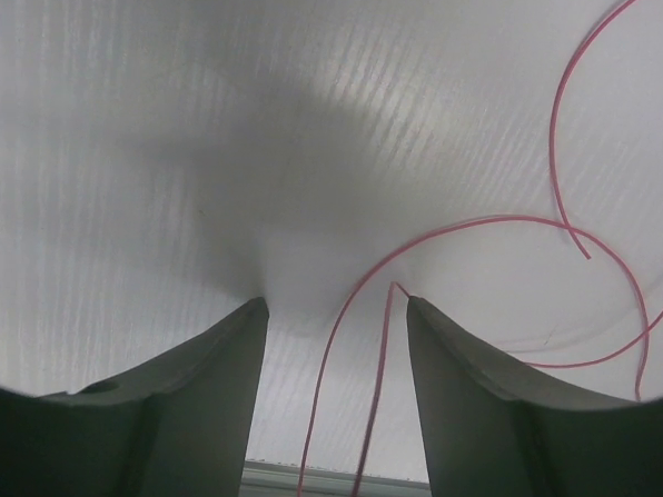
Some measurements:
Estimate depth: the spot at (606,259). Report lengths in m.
~0.159 meters

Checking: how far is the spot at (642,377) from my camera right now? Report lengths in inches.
~7.3 inches

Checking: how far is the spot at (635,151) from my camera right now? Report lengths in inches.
~5.6 inches

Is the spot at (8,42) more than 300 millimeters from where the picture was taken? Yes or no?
No

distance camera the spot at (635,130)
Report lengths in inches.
~5.5 inches

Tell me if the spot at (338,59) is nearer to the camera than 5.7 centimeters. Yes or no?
No

